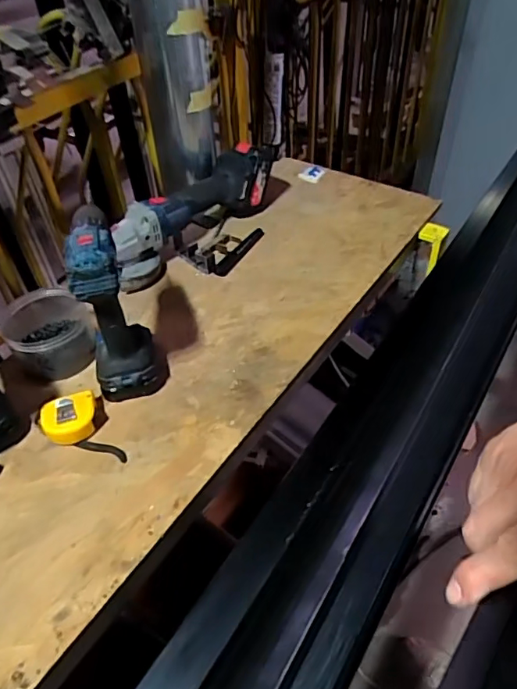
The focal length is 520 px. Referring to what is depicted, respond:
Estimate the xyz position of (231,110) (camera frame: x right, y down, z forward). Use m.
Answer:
(-0.075, -0.648, 1.432)

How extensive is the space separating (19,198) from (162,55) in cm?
124.8

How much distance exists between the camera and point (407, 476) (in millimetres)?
522

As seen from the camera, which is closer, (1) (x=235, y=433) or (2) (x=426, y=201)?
(1) (x=235, y=433)

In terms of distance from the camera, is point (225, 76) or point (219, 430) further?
point (225, 76)

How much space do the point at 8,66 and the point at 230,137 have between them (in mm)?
806

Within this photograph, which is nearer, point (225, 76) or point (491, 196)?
point (491, 196)

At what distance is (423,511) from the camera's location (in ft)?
1.680

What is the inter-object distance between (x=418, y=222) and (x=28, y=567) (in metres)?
0.805

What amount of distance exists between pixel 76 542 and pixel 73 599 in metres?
0.060

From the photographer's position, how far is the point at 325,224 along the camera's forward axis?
94.7 cm

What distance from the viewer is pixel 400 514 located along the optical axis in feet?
1.652

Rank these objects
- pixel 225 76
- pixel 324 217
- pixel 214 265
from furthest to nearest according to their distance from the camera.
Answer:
pixel 225 76
pixel 324 217
pixel 214 265

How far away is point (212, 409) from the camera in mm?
670

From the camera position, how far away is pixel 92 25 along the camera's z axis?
0.878 metres

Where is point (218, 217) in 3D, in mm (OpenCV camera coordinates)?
(-78, -246, 1000)

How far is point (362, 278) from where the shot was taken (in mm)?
850

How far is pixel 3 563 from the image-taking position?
0.546m

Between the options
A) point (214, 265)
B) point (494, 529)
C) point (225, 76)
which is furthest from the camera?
point (225, 76)

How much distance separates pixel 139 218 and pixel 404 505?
1.912 ft

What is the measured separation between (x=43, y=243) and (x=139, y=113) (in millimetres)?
1057

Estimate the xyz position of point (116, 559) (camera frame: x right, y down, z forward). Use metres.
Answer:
(-0.148, 0.224, 0.539)

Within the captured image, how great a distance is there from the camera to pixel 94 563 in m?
0.538
